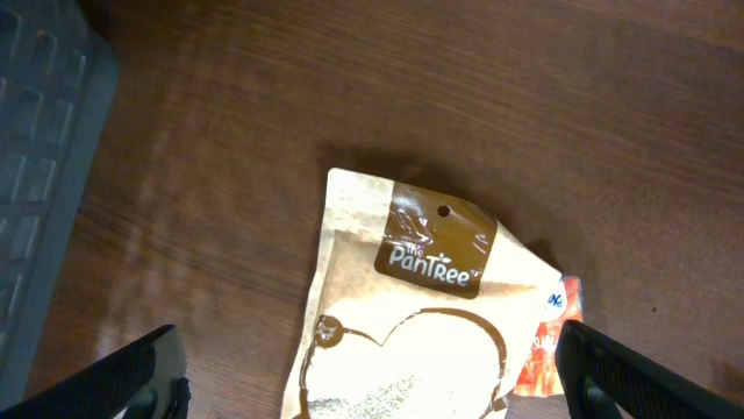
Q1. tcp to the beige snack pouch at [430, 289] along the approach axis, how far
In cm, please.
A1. 13

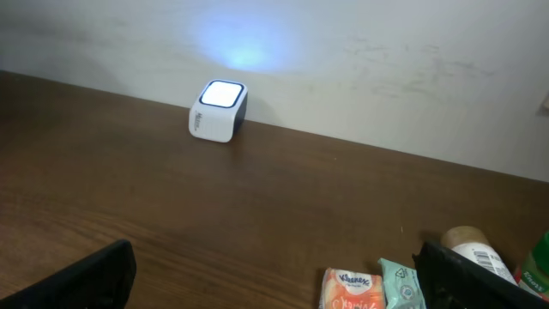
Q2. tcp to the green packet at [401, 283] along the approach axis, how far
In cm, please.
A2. 12

